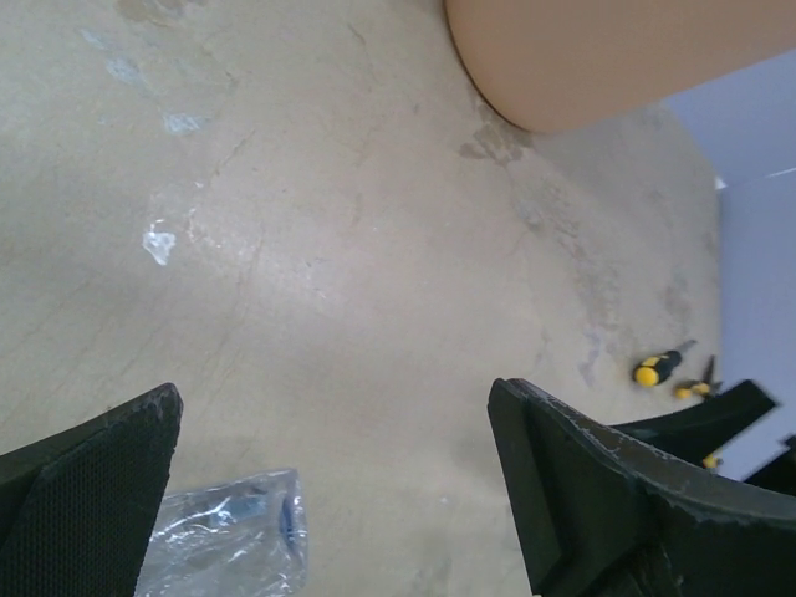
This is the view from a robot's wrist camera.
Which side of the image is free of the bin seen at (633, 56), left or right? left
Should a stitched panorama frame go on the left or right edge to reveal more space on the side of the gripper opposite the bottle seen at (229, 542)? right
